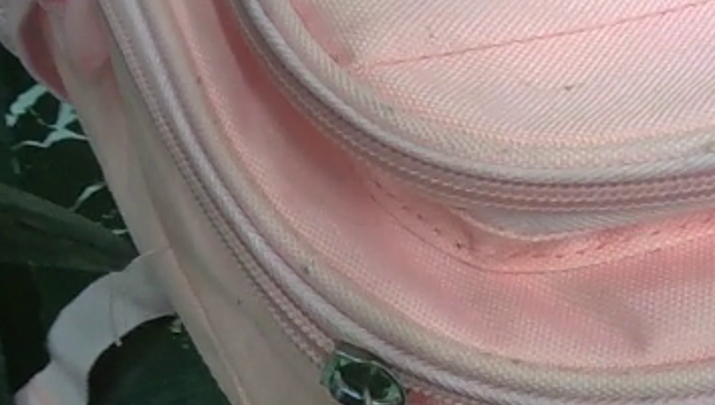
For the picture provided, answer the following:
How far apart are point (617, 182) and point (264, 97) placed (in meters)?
0.060

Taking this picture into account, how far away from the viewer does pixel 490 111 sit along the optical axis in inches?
5.61

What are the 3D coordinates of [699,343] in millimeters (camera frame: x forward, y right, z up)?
(137, 55, -23)

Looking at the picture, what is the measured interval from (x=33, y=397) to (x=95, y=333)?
3.2cm

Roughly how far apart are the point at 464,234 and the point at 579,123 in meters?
0.026

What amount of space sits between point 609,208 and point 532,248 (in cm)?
1.4

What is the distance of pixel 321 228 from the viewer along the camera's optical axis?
148 millimetres

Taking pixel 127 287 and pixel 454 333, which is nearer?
pixel 454 333

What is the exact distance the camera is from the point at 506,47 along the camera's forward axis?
0.147m

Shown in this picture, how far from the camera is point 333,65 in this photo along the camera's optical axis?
141 millimetres

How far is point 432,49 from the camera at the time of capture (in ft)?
0.482

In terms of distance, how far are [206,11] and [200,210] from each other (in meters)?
0.035

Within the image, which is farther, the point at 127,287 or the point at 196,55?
the point at 127,287

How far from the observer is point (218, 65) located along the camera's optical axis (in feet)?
0.506

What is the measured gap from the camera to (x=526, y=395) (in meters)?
0.133

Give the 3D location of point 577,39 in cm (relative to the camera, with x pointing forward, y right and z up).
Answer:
(14.7, 3.6, 2.6)

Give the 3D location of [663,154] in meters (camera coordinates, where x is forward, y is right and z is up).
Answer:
(0.135, 0.047, 0.007)

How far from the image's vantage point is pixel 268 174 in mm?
150

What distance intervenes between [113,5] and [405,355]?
0.269 feet

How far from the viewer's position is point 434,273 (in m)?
0.146
